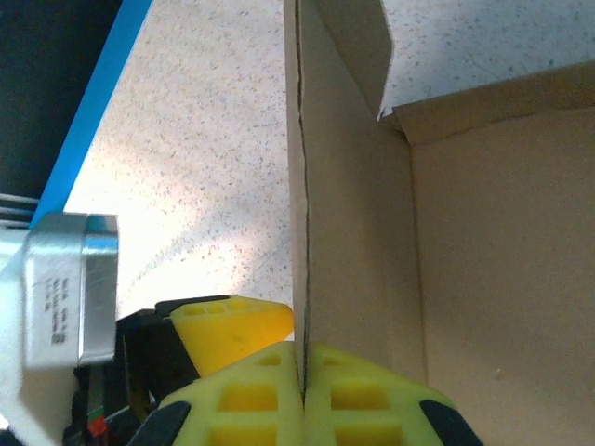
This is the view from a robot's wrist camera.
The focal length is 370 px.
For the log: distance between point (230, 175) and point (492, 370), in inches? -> Estimated: 11.4 inches.
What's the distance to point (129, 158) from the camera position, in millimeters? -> Point (129, 158) sits about 434 millimeters away.
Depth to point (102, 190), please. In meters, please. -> 0.448 meters.
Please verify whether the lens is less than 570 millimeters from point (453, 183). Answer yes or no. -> yes
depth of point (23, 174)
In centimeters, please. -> 47.5 centimeters.
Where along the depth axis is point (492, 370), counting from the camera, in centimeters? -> The depth is 26.4 centimeters.
